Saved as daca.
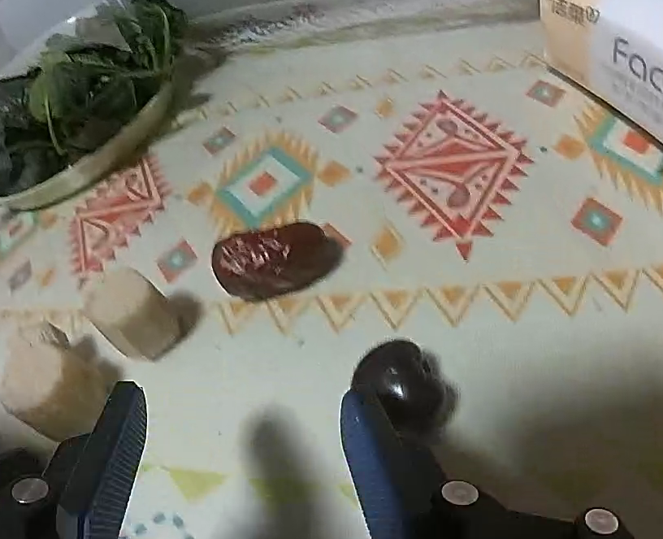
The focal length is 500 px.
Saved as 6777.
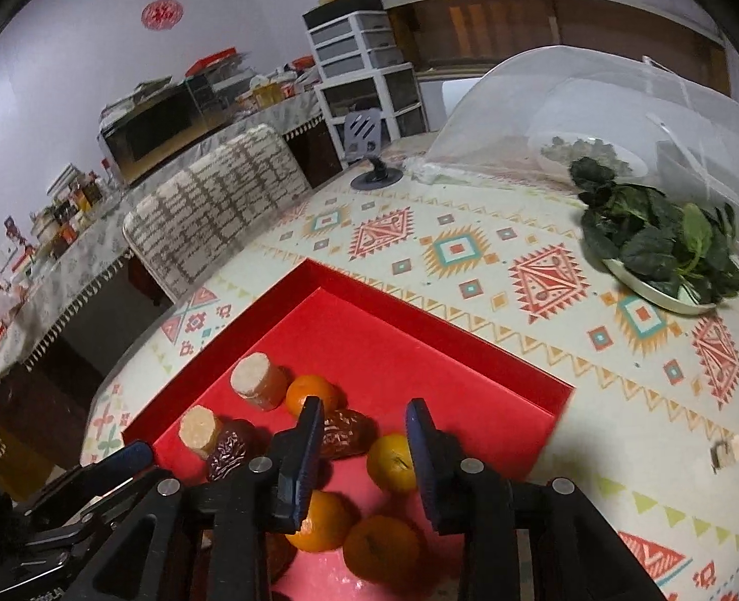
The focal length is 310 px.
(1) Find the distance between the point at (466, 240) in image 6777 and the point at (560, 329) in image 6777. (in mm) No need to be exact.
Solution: 131 mm
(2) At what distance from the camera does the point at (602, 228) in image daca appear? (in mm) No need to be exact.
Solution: 174 mm
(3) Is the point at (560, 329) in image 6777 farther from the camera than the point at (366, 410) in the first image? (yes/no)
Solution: yes
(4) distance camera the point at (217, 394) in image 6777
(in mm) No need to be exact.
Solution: 229 mm
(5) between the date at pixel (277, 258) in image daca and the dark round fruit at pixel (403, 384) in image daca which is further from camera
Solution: the date
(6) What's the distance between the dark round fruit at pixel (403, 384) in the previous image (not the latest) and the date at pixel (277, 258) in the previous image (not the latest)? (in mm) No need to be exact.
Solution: 70 mm
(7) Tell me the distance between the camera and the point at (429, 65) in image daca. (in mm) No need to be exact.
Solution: 271 mm
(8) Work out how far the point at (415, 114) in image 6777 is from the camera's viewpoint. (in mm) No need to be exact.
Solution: 1284 mm
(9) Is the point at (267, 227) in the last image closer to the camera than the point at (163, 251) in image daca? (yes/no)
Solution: no
